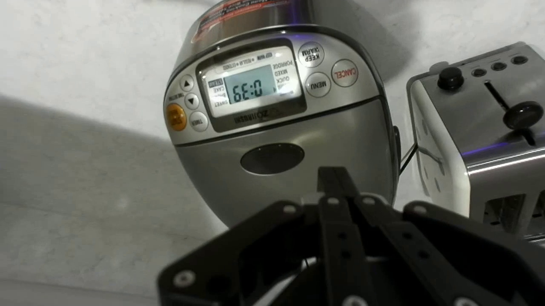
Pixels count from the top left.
which is nearer, the point at column 32, row 144 or the dark oval button located at column 273, row 158 Answer: That's the dark oval button located at column 273, row 158.
which is nearer, the point at column 93, row 270 or the point at column 285, row 192 Answer: That's the point at column 285, row 192.
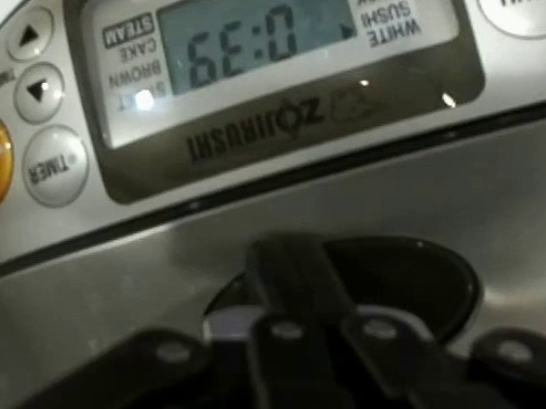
which is nearer, the point at column 276, row 397 or the black oval inset located at column 414, row 278 Answer: That's the point at column 276, row 397.
which is nearer, the point at column 313, row 328 or the point at column 164, row 406 Answer: That's the point at column 164, row 406.
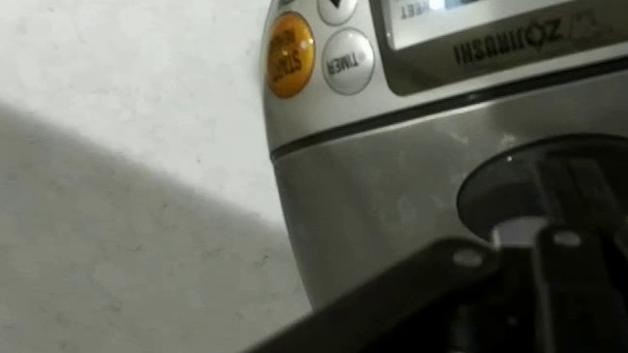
which is nearer, the point at column 593, row 195 or the point at column 479, row 179 Answer: That's the point at column 593, row 195.
which is nearer, the point at column 159, row 188 or the point at column 447, row 212 Answer: That's the point at column 447, row 212.
